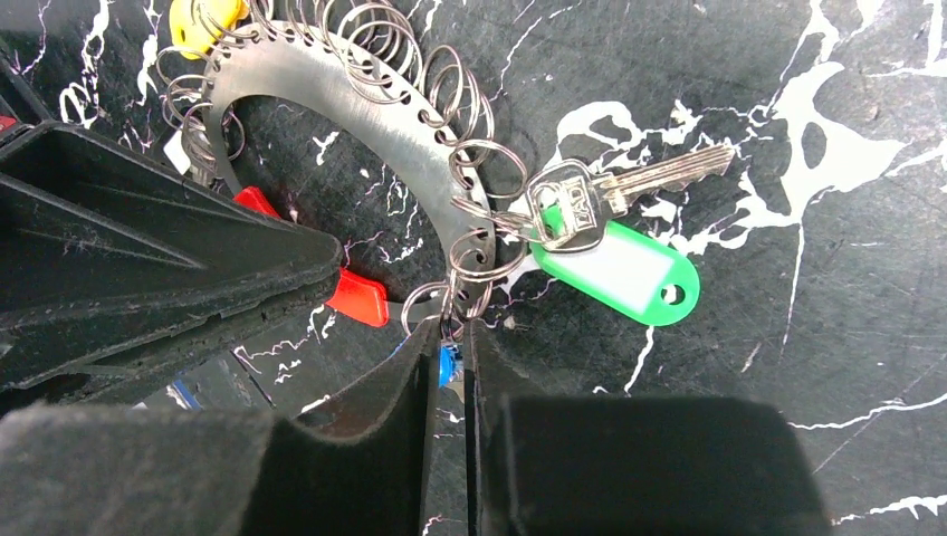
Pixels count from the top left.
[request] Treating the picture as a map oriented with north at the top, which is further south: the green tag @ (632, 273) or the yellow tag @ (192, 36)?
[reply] the green tag
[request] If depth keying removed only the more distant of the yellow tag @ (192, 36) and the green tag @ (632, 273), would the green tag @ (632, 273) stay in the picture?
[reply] yes
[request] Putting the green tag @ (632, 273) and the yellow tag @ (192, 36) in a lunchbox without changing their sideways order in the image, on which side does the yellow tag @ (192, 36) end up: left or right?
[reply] left
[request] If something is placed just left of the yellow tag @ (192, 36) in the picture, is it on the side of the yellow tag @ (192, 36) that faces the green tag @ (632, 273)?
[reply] no
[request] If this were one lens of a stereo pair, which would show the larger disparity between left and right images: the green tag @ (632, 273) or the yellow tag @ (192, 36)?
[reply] the green tag
